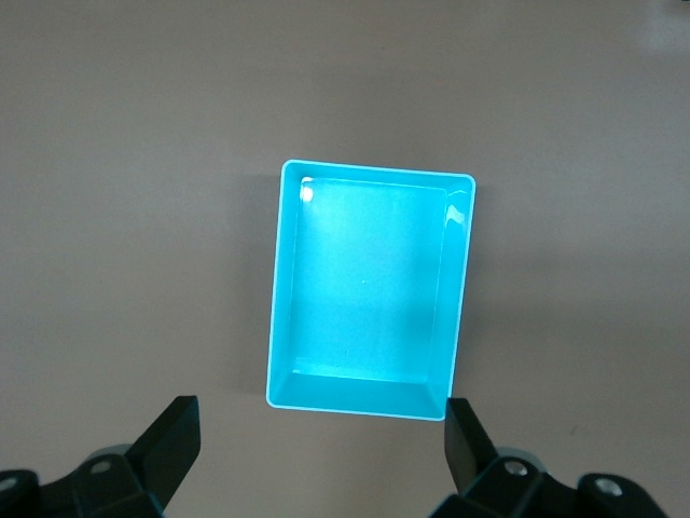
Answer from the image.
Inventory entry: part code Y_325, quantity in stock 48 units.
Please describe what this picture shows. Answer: An empty, bright blue rectangular tray rests on a plain greyish surface, with two black gripper fingers visible at the bottom of the view.
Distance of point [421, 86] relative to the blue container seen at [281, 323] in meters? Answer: 0.395
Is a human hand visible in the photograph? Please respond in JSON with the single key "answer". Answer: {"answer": "no"}
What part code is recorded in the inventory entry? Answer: The recorded part code is Y_325.
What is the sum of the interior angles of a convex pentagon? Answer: The interior angles of a convex pentagon sum to 540 degrees.
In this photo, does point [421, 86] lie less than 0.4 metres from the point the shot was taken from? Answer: No
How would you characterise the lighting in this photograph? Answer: Soft, with some glare
